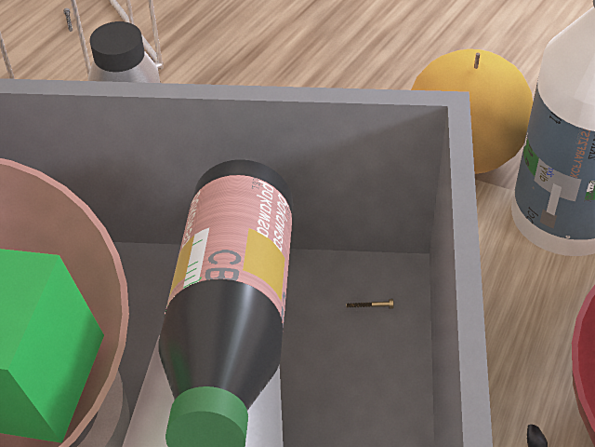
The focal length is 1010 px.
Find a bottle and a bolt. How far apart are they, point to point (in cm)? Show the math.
Bottle: at (226, 303), depth ≈ 40.7 cm
Bolt: at (372, 304), depth ≈ 56.7 cm
Offset across the image ≈ 7.2 cm
Depth offset = 56.7 - 40.7 = 16.0 cm
Total distance = √(offset across the image² + depth offset²) = √(7.2² + 16.0²) = 17.5 cm
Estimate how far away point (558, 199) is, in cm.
56.5
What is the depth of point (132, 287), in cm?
58.3
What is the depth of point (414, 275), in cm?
58.5
